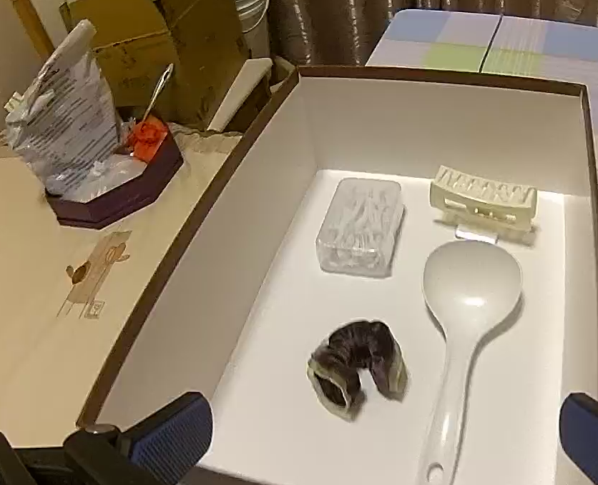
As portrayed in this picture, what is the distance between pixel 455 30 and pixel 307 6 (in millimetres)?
1135

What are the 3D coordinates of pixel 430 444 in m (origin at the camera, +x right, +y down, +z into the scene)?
(0.079, 0.126, 0.307)

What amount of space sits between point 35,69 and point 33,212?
0.693m

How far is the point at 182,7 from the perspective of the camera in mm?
1100

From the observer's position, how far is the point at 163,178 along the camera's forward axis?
1.043 metres

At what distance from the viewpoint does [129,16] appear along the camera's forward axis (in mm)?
1035

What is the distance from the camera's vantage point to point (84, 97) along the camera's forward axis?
1037mm

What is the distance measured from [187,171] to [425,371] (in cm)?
81.1

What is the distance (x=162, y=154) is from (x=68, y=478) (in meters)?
1.016

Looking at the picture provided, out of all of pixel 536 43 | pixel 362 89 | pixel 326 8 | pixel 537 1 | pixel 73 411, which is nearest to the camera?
pixel 362 89

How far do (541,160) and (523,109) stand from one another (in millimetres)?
53

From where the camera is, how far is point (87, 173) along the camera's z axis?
1.023 m

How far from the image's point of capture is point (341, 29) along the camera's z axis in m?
1.713

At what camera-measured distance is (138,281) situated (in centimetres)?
88.2

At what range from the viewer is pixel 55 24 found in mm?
1144

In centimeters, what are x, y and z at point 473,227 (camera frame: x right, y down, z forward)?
(14.6, -1.3, 43.1)

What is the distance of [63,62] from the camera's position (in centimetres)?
96.1

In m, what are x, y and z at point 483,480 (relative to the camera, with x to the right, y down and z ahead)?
(0.110, 0.147, 0.290)

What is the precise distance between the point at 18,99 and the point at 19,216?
0.935 ft

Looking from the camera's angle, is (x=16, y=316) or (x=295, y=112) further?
(x=16, y=316)

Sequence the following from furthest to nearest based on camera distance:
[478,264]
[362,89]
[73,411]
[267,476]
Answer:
[73,411] → [362,89] → [478,264] → [267,476]

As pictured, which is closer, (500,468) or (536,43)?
(500,468)
